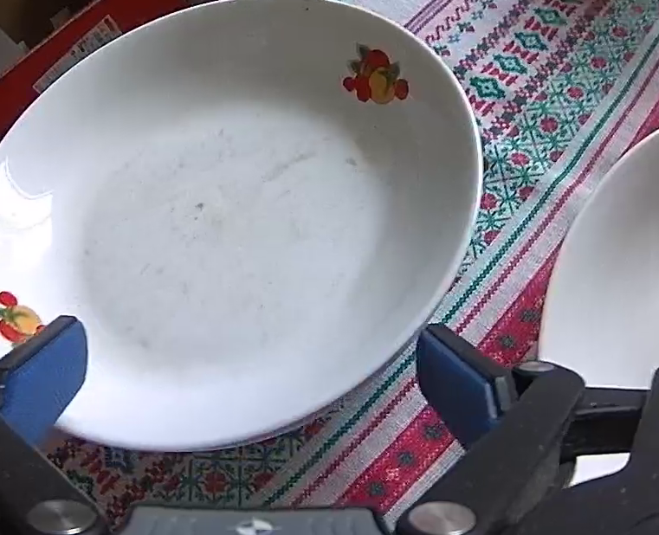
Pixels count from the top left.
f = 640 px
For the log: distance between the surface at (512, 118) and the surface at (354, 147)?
Around 0.064 m, point to point.
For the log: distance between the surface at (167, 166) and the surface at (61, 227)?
Around 0.049 m, point to point.
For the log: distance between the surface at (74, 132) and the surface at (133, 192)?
Around 0.036 m, point to point.
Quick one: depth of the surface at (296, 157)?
Depth: 0.240 m.
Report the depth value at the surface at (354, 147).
That's 0.233 m.
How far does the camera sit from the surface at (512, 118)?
I'd estimate 0.240 m.
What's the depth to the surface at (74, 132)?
0.243 m.
